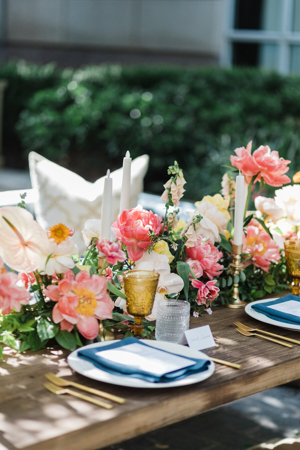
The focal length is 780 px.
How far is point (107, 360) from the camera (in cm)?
150.4
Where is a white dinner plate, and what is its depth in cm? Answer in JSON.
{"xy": [137, 382], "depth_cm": 144.9}
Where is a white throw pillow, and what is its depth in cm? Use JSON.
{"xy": [77, 194], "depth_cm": 290.6}
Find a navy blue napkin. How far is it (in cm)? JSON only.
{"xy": [136, 371], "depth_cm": 147.7}
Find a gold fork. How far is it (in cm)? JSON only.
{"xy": [82, 388], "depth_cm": 145.1}
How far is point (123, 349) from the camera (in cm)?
157.1
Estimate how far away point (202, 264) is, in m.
1.904
